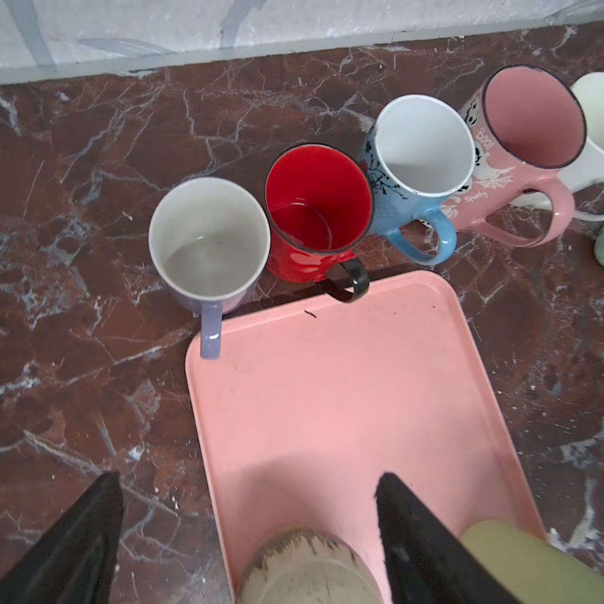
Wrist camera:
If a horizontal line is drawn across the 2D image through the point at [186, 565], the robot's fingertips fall above it.
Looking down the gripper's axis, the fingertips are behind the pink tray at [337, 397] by 17.8 centimeters.
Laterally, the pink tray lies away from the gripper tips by 8.0 centimeters to the right.
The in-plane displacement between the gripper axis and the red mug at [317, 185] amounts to 6.2 centimeters to the right and 3.7 centimeters up.
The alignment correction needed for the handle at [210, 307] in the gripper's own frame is 2.8 centimeters to the left and 2.4 centimeters down.
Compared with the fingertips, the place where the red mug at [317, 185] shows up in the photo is higher.
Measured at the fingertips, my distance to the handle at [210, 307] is 15.7 centimeters.
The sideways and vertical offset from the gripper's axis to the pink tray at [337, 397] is 8.0 centimeters to the right and 12.5 centimeters down.
